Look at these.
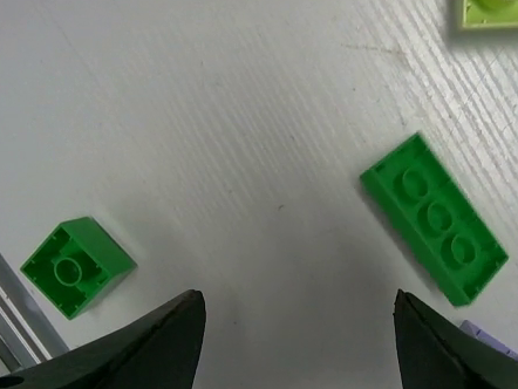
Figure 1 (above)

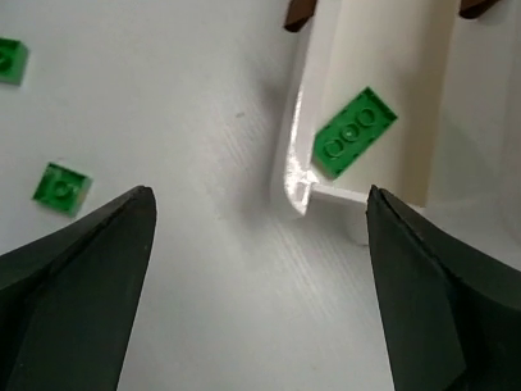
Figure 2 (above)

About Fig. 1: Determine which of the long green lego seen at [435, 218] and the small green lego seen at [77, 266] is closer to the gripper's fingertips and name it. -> long green lego
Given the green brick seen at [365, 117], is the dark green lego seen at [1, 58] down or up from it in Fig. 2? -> up
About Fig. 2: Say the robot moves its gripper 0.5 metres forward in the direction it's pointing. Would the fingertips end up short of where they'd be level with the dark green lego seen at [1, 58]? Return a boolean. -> False
